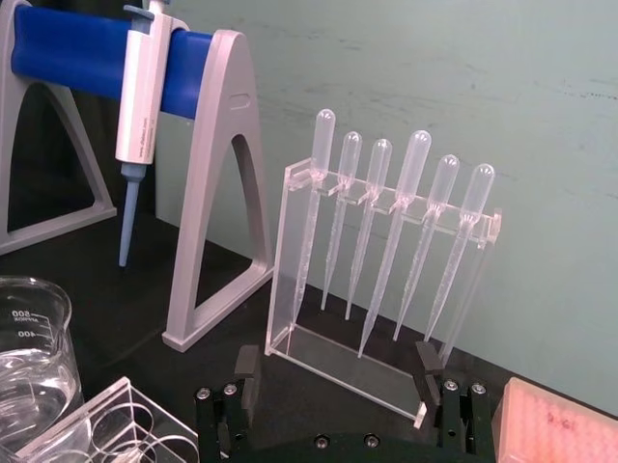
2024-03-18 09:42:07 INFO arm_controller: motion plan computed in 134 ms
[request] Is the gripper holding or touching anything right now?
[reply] The gripper doesn't appear to be holding anything.
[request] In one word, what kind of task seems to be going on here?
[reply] Pipetting
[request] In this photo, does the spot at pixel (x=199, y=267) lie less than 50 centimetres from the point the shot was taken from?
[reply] yes
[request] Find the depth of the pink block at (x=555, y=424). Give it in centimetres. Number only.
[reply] 27.7
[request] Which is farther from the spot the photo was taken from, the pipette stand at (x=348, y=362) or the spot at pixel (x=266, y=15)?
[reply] spot at pixel (x=266, y=15)
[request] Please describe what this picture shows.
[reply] A black surface holds a clear rack of six plastic droppers, a blue and grey stand with a pipette hanging on it, a glass beaker, a clear holder and a pink box, with black gripper jaws at the bottom edge.
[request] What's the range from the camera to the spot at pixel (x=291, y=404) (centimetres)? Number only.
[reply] 32.4
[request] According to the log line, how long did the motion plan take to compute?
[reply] 134 ms
